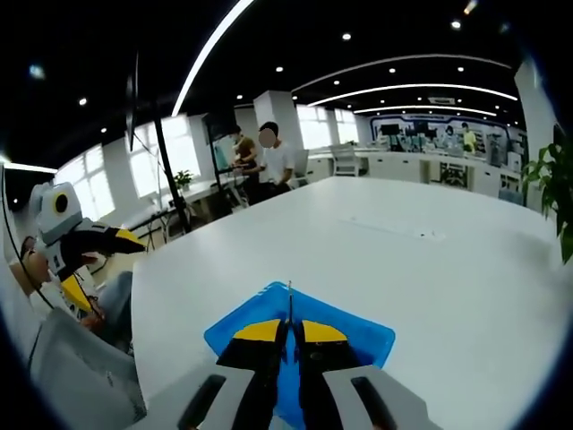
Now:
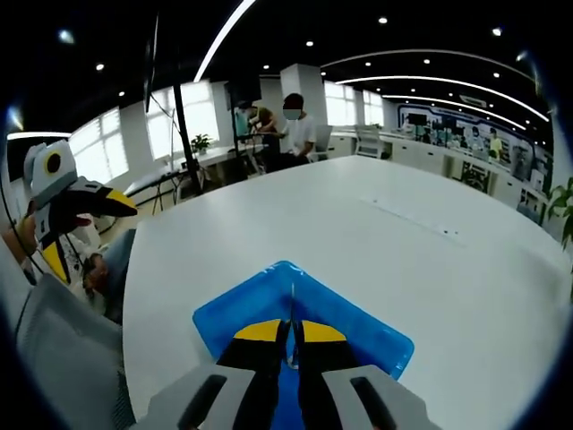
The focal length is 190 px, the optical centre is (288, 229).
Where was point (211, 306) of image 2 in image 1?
[218, 327]
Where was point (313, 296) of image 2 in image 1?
[305, 308]
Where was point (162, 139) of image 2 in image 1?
[145, 176]
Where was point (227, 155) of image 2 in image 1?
[210, 190]
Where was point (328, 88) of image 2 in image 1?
[300, 111]
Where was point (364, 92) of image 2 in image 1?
[336, 111]
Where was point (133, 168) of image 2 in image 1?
[120, 207]
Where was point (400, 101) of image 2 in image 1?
[372, 114]
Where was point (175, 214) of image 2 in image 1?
[169, 251]
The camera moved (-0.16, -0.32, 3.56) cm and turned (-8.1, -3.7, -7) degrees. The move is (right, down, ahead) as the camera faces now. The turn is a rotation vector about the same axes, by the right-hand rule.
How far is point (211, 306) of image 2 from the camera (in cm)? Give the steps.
In image 1: (218, 327)
Lens distortion: too large to triangulate
Depth ≈ 16.5 cm
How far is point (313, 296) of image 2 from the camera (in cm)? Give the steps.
In image 1: (305, 308)
Lens distortion: too large to triangulate
Depth ≈ 18.5 cm
